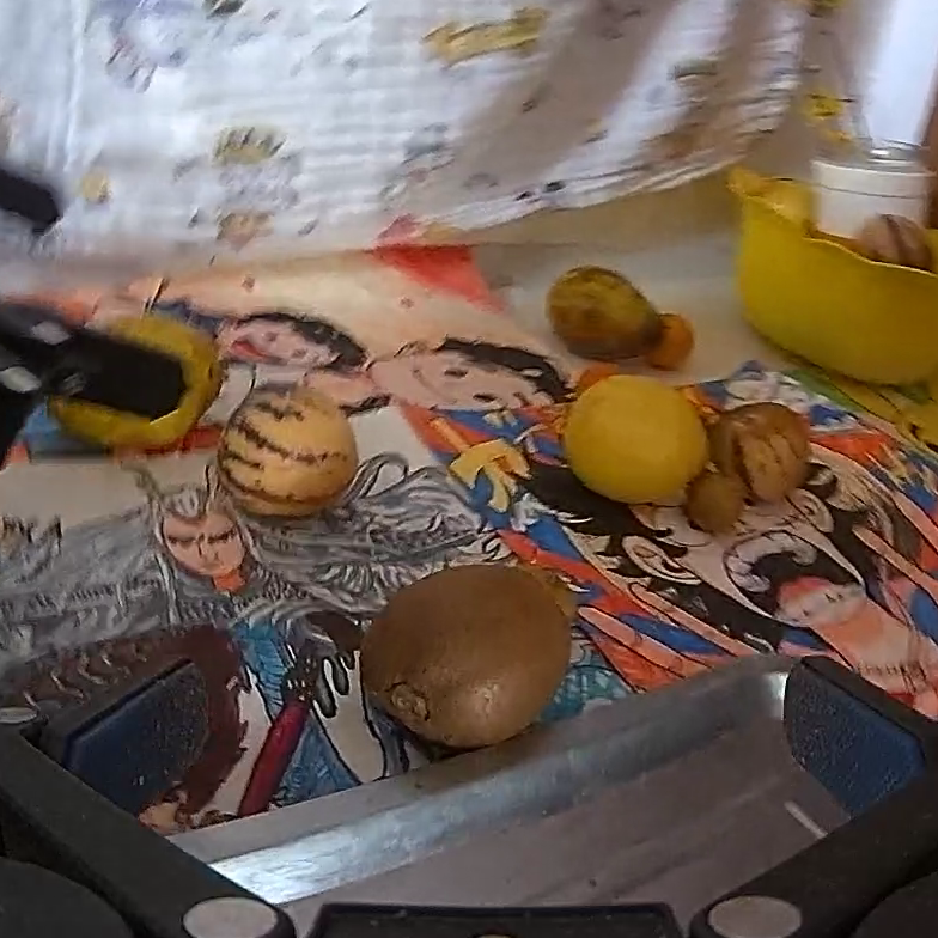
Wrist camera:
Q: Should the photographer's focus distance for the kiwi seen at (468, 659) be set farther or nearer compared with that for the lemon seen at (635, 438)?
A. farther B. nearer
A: B
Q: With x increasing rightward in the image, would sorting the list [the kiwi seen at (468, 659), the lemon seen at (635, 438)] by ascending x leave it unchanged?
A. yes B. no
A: A
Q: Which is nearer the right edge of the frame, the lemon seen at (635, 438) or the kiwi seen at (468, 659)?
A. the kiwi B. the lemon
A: B
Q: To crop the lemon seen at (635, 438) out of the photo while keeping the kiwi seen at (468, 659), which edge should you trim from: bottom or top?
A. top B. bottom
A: A
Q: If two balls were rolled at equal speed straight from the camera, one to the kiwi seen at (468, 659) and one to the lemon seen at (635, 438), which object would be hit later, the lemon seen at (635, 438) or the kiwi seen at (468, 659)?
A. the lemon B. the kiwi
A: A
